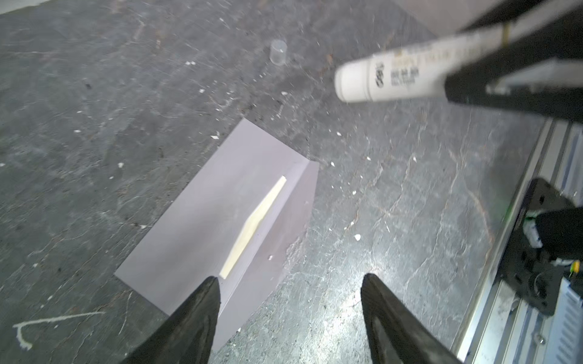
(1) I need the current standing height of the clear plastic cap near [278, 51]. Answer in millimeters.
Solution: 22
